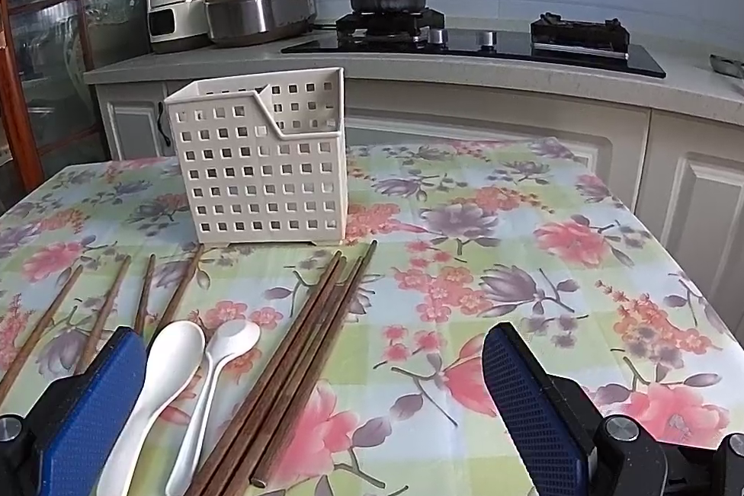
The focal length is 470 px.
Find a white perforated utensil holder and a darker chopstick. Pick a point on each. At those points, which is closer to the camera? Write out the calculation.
White perforated utensil holder: pixel (258, 144), depth ≈ 39.2 cm
Darker chopstick: pixel (220, 464), depth ≈ 22.5 cm
Depths: 22.5 < 39.2
Closer: darker chopstick
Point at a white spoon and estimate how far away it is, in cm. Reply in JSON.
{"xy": [174, 357], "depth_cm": 29.3}
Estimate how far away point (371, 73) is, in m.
0.843
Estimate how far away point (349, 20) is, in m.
1.063
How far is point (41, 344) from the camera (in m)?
0.328
